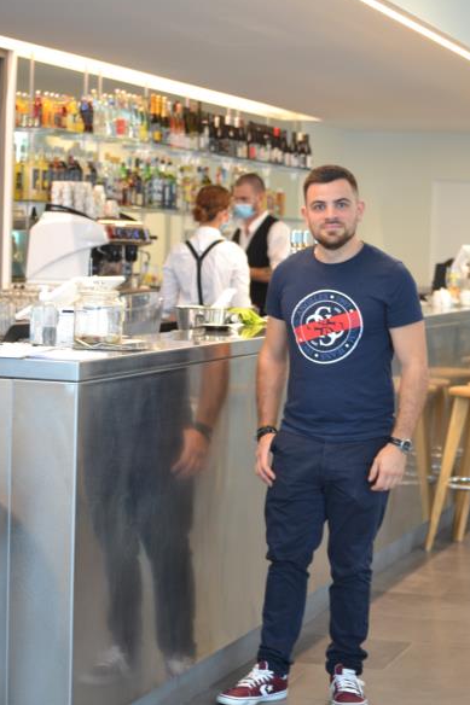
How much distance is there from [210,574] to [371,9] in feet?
10.4

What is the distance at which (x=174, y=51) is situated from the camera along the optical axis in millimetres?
8099

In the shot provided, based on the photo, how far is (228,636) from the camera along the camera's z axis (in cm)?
438

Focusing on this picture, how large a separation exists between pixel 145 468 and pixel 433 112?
8.47m

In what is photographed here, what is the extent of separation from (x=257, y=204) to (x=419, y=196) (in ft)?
21.9

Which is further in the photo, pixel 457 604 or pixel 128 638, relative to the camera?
pixel 457 604

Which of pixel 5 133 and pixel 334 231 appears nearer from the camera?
pixel 334 231

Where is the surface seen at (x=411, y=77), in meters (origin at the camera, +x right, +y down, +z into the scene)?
(1.13, -1.77, 9.09)

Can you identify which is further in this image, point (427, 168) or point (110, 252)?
point (427, 168)

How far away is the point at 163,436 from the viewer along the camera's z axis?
3897mm

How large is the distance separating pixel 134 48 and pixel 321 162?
592 centimetres

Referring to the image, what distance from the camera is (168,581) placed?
3961 millimetres

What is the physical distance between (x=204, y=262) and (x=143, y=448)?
353 centimetres

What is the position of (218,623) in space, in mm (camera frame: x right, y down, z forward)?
(-52, 827, 4303)

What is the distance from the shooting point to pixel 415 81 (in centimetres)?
929

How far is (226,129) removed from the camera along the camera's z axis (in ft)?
36.3

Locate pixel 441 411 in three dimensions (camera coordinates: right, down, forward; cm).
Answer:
(101, 29, 691)

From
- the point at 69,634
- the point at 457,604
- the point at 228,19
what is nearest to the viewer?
the point at 69,634

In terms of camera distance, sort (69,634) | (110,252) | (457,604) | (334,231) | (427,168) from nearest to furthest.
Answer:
(69,634), (334,231), (457,604), (110,252), (427,168)

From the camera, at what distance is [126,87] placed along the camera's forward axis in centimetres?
971

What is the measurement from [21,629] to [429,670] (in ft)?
5.42

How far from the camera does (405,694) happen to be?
4312 mm

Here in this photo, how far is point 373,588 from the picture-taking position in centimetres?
579
